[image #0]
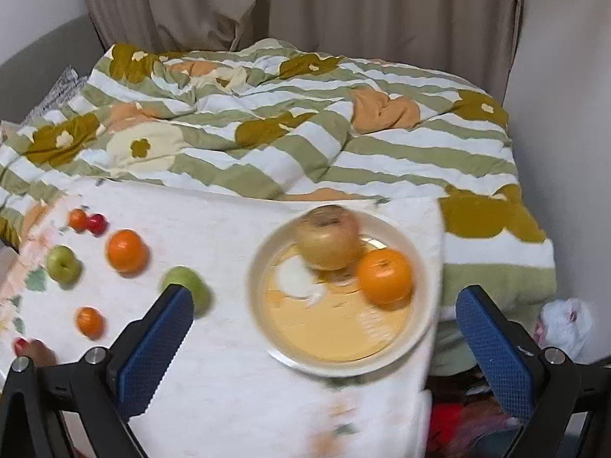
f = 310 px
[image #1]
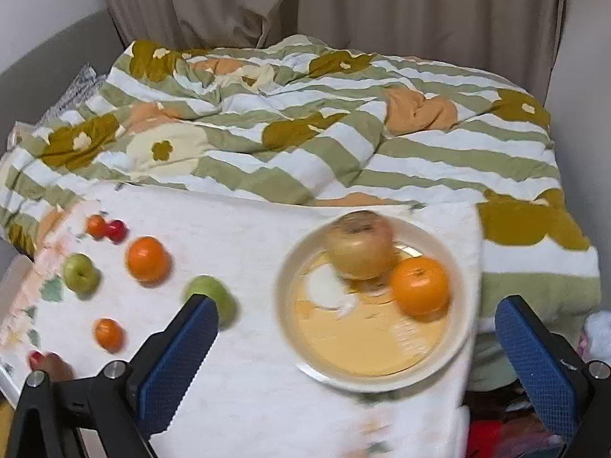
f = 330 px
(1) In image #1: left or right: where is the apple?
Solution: Left
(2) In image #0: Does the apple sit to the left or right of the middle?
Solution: Left
